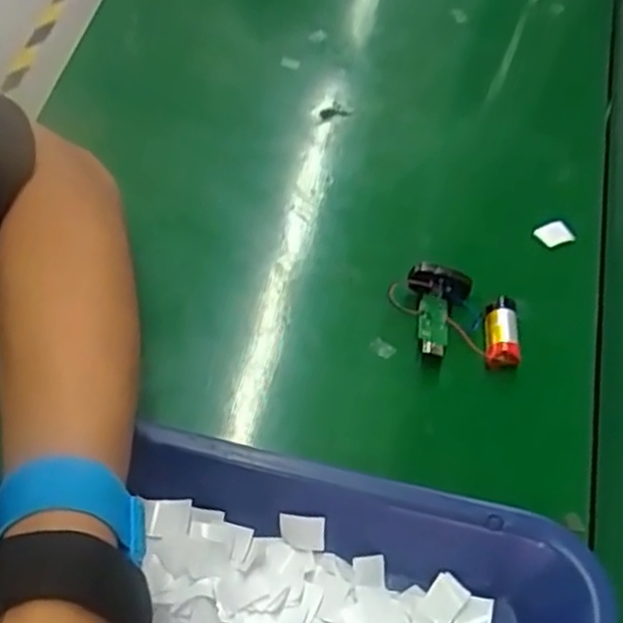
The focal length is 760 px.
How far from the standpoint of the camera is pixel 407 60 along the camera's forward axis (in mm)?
549

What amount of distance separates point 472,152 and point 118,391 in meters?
0.312

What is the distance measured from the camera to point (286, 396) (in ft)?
1.257

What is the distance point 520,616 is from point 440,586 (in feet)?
0.122

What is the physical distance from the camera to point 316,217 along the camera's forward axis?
17.66 inches

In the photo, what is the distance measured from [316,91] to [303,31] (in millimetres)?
52

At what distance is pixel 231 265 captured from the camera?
42.1 centimetres

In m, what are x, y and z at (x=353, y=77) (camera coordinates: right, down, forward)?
(0.026, -0.148, 0.528)

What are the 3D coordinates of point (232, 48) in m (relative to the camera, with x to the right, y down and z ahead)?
(-0.053, -0.169, 0.535)

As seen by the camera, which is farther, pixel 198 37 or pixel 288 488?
pixel 198 37

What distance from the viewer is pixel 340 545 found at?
31.8 cm

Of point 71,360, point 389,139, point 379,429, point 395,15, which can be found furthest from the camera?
point 395,15

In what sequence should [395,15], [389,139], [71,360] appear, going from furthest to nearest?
[395,15] > [389,139] > [71,360]

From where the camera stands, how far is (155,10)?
548mm

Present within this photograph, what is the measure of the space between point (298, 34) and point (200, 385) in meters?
0.276

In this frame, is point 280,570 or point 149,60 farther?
point 149,60

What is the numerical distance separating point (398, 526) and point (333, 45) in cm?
34.4

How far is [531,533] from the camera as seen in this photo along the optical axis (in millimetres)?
310

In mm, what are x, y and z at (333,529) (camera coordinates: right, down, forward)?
(10, 94, 317)

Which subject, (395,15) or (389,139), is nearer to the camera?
(389,139)

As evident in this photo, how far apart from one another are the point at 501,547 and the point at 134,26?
41.3 centimetres

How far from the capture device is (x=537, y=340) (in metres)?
0.417

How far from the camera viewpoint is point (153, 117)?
0.487 m
